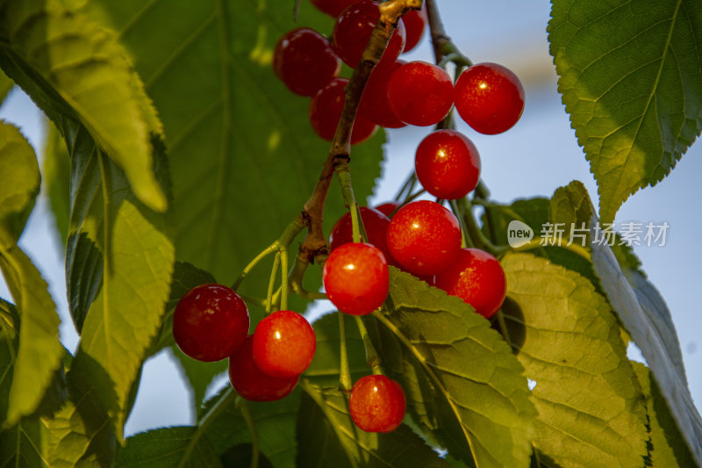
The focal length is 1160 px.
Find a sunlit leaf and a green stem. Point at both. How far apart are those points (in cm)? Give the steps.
Sunlit leaf: at (573, 366), depth ≈ 29.5 cm
Green stem: at (206, 423), depth ≈ 31.6 cm
Gap across the image ≈ 9.8 cm
Depth gap = 31.6 - 29.5 = 2.1 cm
Total distance = √(gap across the image² + depth gap²) = √(9.8² + 2.1²) = 10.0 cm
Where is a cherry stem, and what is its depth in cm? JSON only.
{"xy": [343, 356], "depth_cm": 28.9}
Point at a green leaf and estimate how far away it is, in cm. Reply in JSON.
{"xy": [113, 272], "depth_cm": 25.5}
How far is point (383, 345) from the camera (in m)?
0.302
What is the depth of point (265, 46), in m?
0.387
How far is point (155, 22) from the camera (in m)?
0.377
